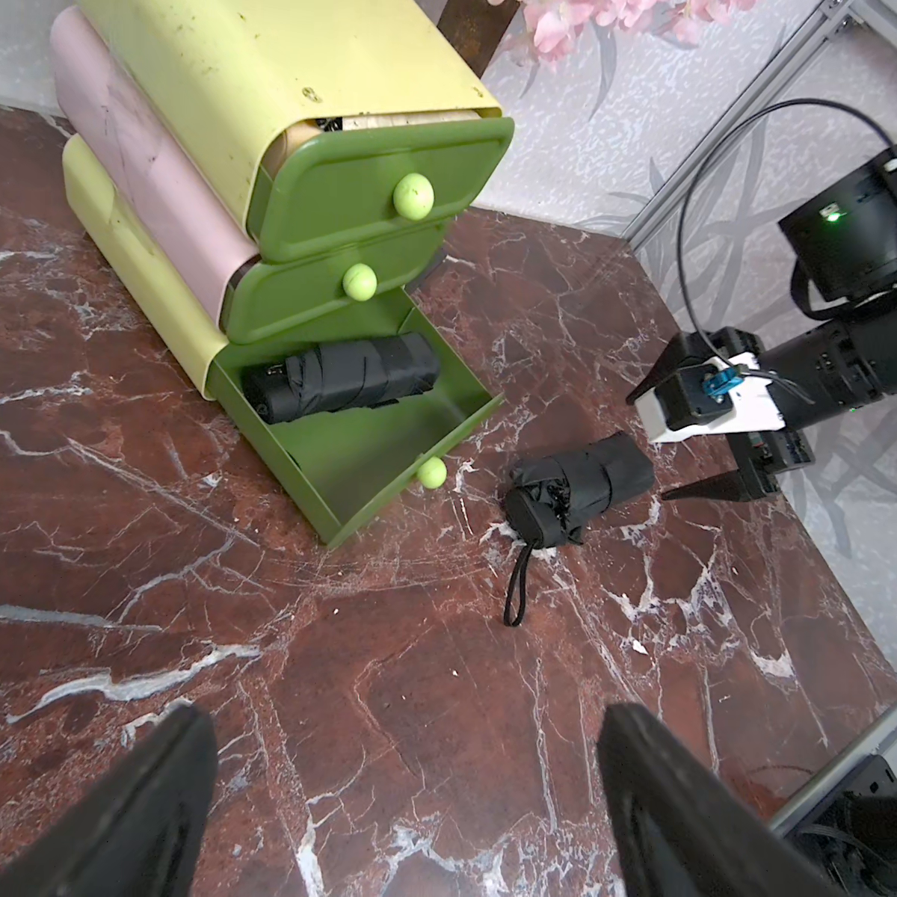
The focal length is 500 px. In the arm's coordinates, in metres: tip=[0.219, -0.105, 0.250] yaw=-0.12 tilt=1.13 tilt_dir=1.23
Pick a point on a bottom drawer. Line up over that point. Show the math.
Bottom drawer: at (342, 459)
Where the gripper would land: (221, 788)
Error right in the picture ≈ 0.051 m
Error up in the picture ≈ 0.214 m
Picture right, in the arm's axes = (cos(yaw), sin(yaw)) = (cos(-0.12), sin(-0.12)) = (0.993, -0.120)
Picture up, in the arm's axes = (-sin(yaw), cos(yaw)) = (0.120, 0.993)
Move = error right * picture right + error up * picture up = 0.051 * (0.993, -0.120) + 0.214 * (0.120, 0.993) = (0.076, 0.206) m
Goal = tip + move = (0.219, -0.105) + (0.076, 0.206) = (0.295, 0.101) m
Distance to move = sqrt(0.076^2 + 0.206^2) = 0.220 m
Lined up already (within 0.02 m)? 0.220 >= 0.02, so no
